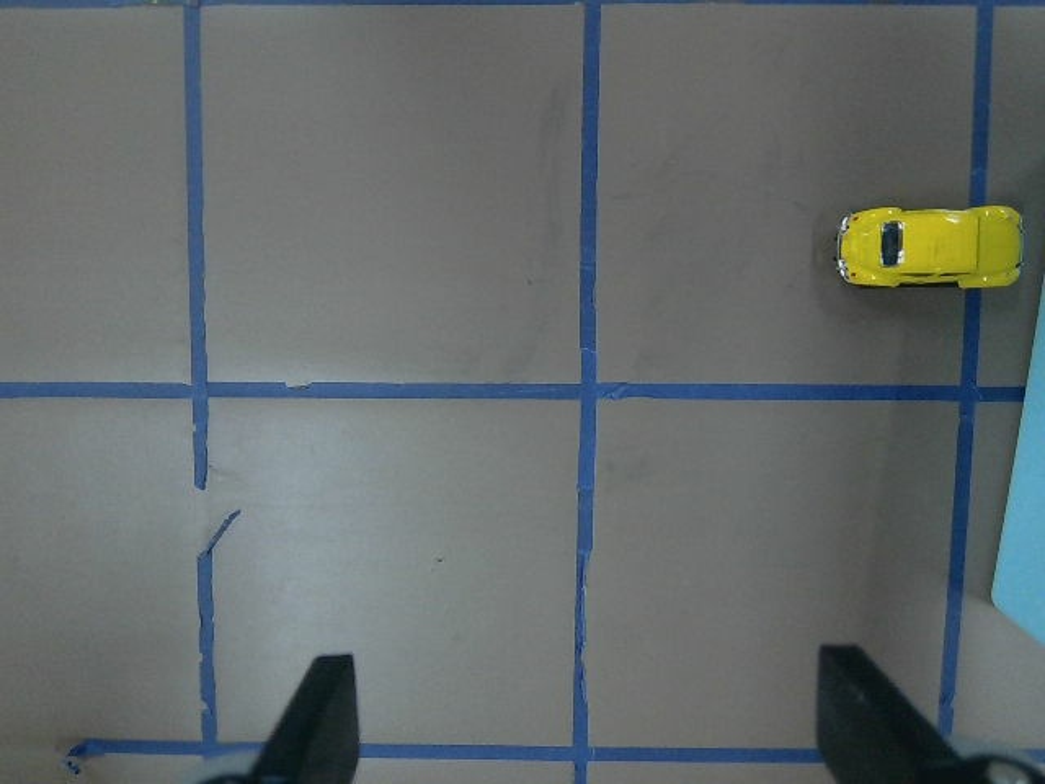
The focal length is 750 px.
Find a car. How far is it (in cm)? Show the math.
Pixel: (887, 245)
Opposite edges: (928, 209), (928, 283)
Span in the image = 283 - 209 = 74 px
Physical span ≈ 4.2 cm
Depth = focal length * physical span / span in the image = 750 * 4.2 / 74 = 42.6 cm
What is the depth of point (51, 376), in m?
0.48
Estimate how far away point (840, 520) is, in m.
0.48
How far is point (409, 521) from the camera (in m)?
0.49
